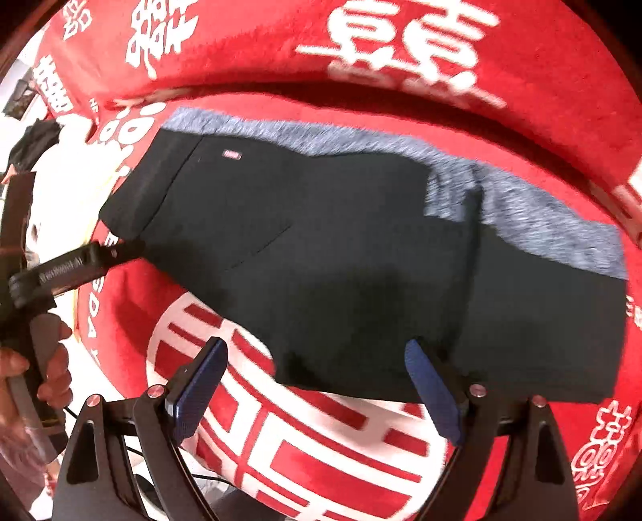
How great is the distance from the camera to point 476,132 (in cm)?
19.0

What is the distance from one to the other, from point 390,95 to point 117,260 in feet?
1.03

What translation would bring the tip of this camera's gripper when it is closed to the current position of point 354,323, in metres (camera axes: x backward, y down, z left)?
(-0.045, 0.002, -0.024)

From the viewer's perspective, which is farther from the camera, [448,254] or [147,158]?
[147,158]

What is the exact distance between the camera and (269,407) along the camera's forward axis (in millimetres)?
180

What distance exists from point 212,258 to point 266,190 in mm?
79

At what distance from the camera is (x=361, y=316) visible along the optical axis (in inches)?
6.82

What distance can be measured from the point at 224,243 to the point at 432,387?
0.20 meters

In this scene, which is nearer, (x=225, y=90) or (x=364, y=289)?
(x=364, y=289)

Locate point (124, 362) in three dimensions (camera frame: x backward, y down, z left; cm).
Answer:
(-22.0, 11.5, 24.2)

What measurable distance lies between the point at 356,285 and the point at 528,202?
0.16 meters

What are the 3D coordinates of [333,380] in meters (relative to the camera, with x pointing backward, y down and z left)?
(-0.169, 0.081, -0.010)

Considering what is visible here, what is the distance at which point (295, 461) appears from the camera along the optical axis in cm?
16.4

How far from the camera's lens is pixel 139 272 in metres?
0.23

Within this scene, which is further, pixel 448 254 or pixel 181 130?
pixel 181 130

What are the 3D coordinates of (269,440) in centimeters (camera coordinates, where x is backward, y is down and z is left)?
(-17.4, 14.8, 4.3)

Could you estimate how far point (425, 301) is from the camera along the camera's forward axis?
161 mm

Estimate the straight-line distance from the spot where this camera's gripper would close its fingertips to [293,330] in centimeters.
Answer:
6.1

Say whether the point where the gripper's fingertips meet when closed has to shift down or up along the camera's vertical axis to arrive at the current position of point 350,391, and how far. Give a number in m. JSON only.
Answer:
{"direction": "down", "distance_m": 0.052}

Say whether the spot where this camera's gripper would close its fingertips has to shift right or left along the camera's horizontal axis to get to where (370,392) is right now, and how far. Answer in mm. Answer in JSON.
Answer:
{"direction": "right", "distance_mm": 36}

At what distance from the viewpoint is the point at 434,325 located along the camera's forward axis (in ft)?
0.51

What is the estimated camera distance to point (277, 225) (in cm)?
20.6

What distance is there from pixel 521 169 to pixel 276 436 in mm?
344

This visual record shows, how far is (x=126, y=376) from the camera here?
218mm

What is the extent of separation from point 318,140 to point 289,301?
0.15 metres
